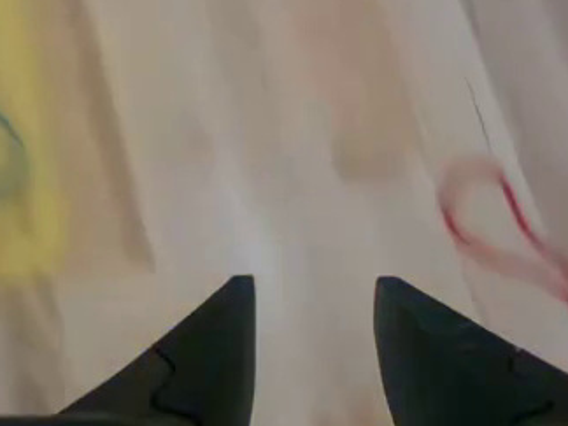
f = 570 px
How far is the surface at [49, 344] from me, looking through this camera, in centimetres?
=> about 22.7 cm
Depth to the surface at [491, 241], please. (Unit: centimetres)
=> about 26.5 cm
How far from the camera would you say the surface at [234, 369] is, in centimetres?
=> about 7.6 cm
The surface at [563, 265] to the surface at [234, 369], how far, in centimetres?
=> about 23.6 cm
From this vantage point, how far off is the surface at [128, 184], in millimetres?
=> about 243 mm
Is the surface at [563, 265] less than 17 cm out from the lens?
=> no
